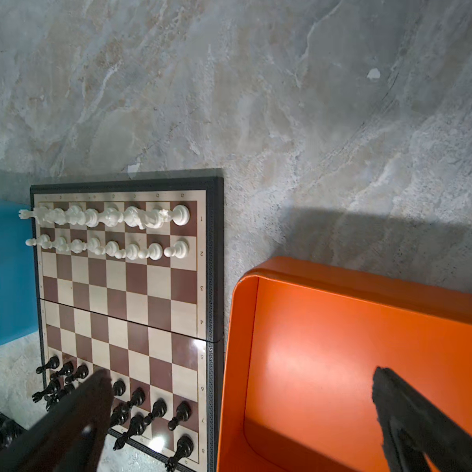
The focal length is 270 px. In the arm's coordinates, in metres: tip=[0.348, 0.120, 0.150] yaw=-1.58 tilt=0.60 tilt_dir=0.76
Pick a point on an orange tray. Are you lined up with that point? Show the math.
Orange tray: at (323, 323)
Spot straight below the gripper: (309, 288)
Error right in the image ~ 0.011 m
Error up in the image ~ -0.027 m
Image right, in the arm's axes = (cos(yaw), sin(yaw)) = (cos(-1.58), sin(-1.58)) = (-0.009, -1.000)
Image up, in the arm's axes = (-sin(yaw), cos(yaw)) = (1.000, -0.009)
Move = error right * image right + error up * image up = 0.011 * (-0.009, -1.000) + (-0.027) * (1.000, -0.009) = (-0.027, -0.011) m
New position = tip + move = (0.348, 0.120) + (-0.027, -0.011) = (0.321, 0.109) m
Length of the move = sqrt((-0.027)**2 + (-0.011)**2) = 0.029 m
Lined up (within 0.02 m)? 0.029 >= 0.02, so no
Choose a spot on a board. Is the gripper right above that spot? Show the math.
Board: at (131, 317)
Spot straight below the gripper: (309, 288)
Error right in the image ~ -0.191 m
Error up in the image ~ -0.048 m
Image right, in the arm's axes = (cos(yaw), sin(yaw)) = (cos(-1.58), sin(-1.58)) = (-0.009, -1.000)
Image up, in the arm's axes = (-sin(yaw), cos(yaw)) = (1.000, -0.009)
Move = error right * image right + error up * image up = -0.191 * (-0.009, -1.000) + (-0.048) * (1.000, -0.009) = (-0.046, 0.191) m
New position = tip + move = (0.348, 0.120) + (-0.046, 0.191) = (0.302, 0.311) m
Length of the move = sqrt((-0.046)**2 + 0.191**2) = 0.196 m
Lined up (within 0.02 m)? 0.196 >= 0.02, so no
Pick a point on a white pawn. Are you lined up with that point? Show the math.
White pawn: at (176, 251)
Spot straight below the gripper: (309, 288)
Error right in the image ~ -0.118 m
Error up in the image ~ 0.025 m
Image right, in the arm's axes = (cos(yaw), sin(yaw)) = (cos(-1.58), sin(-1.58)) = (-0.009, -1.000)
Image up, in the arm's axes = (-sin(yaw), cos(yaw)) = (1.000, -0.009)
Move = error right * image right + error up * image up = -0.118 * (-0.009, -1.000) + 0.025 * (1.000, -0.009) = (0.026, 0.118) m
New position = tip + move = (0.348, 0.120) + (0.026, 0.118) = (0.374, 0.238) m
Length of the move = sqrt(0.026**2 + 0.118**2) = 0.121 m
Lined up (within 0.02 m)? 0.121 >= 0.02, so no
